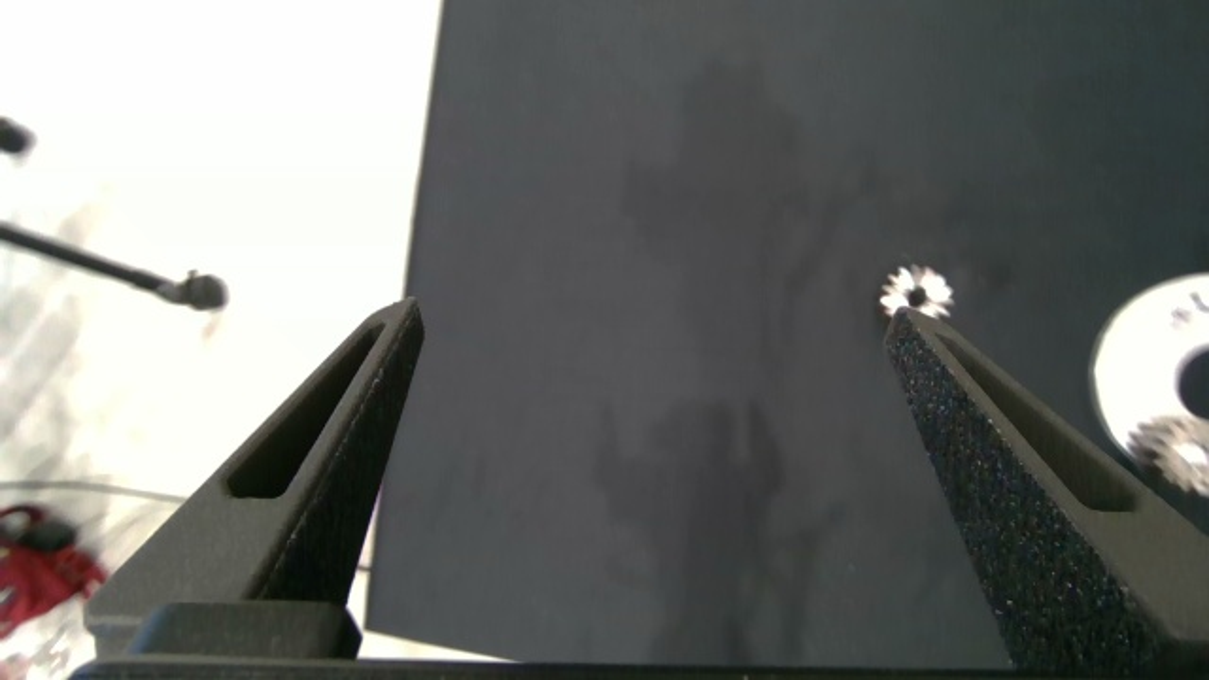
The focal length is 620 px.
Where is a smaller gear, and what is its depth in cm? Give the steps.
Location: (917, 289)
Edges: (883, 290), (951, 290)
Size in pixels = 951 - 883 = 68 px
Physical size ≈ 4.3 cm
Distance from the camera = focal length * physical size / size in pixels = 620 * 4.3 / 68 = 39.2 cm
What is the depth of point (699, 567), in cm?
44.1
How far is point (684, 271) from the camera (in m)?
0.459
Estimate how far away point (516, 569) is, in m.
0.463
